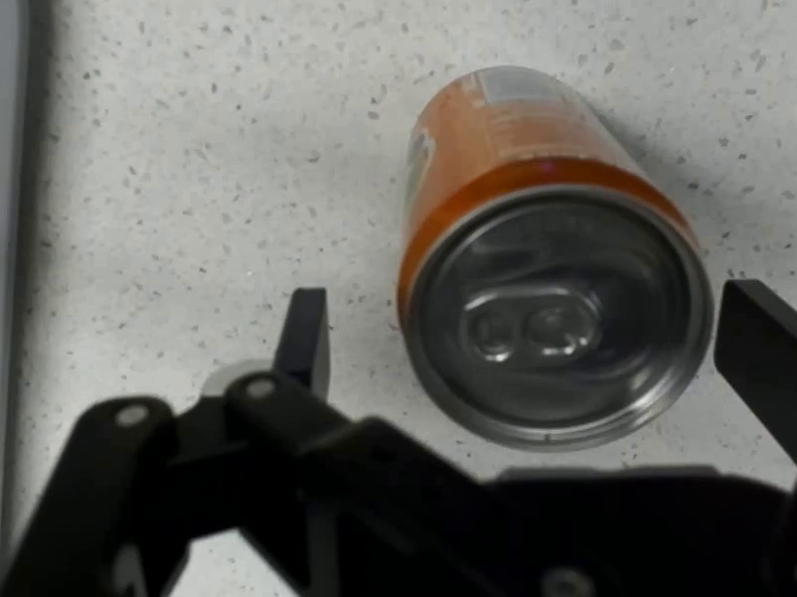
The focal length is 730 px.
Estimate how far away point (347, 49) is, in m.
0.21
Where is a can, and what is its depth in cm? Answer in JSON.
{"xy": [555, 302], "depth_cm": 12.7}
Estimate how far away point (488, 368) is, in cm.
13.3
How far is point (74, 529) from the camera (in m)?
0.08
